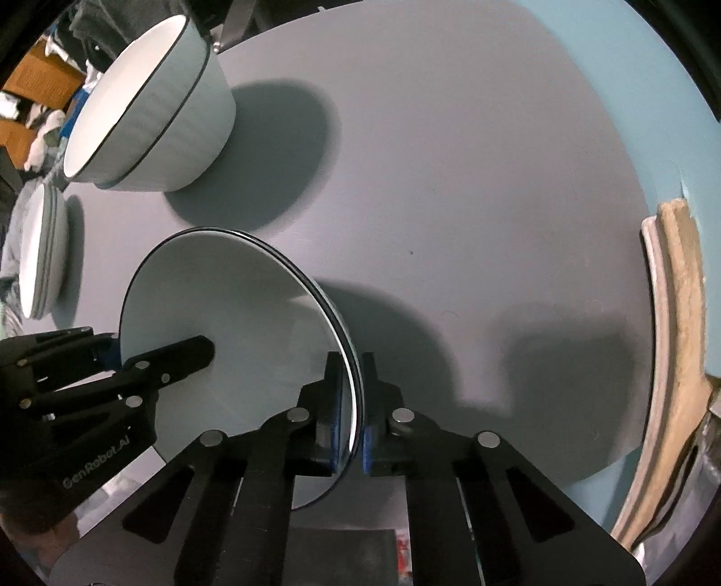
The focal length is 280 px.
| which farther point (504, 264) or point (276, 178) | point (276, 178) |
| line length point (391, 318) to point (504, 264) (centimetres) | 6.4 |
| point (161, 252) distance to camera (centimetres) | 9.3 |
